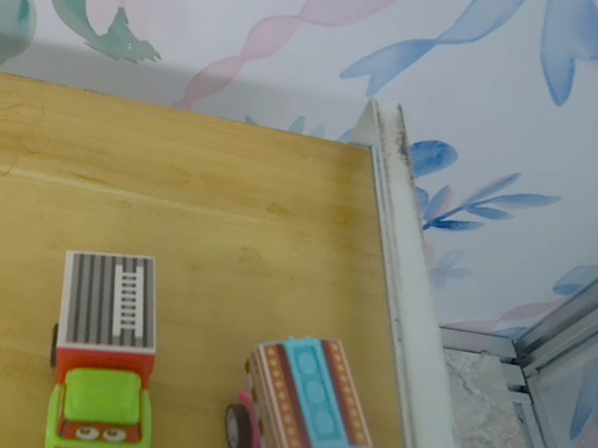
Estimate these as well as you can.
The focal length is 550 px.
how far the pink truck seen at (x=303, y=433) from the spot at pixel (x=173, y=437)
In centimetres, please. Answer in JSON.
Answer:
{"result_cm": 4.3}
Given the green truck seen at (x=103, y=383) and the spot at pixel (x=343, y=272), return the one closer to the camera. Answer in JSON.
Answer:
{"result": "green truck seen at (x=103, y=383)"}
Please report the distance between the lens and the pink truck seen at (x=303, y=433). In centimetres, please. Answer in JSON.
Answer:
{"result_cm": 14.5}
